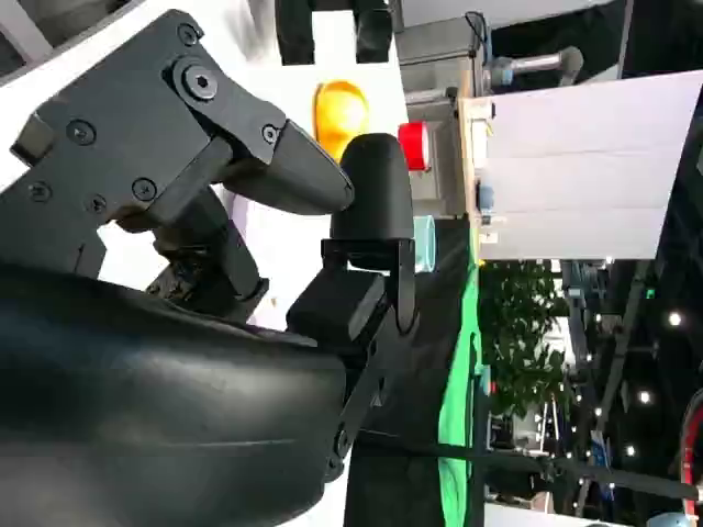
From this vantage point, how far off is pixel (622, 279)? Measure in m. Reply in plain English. Pixel (622, 279) appears at a camera distance of 4.034 m.
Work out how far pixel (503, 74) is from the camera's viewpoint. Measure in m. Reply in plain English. The range from the camera to pixel (503, 74) is 2.343 m.
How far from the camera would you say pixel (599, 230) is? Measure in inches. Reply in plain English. From where the picture was taken, pixel (599, 230) is about 91.2 in away.
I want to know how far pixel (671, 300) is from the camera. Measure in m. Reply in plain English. The distance between the lens and pixel (671, 300) is 3.901 m.
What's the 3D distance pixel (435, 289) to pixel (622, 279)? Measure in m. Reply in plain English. A straight line from pixel (435, 289) to pixel (622, 279) would be 3.716 m long.
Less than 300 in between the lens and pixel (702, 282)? Yes
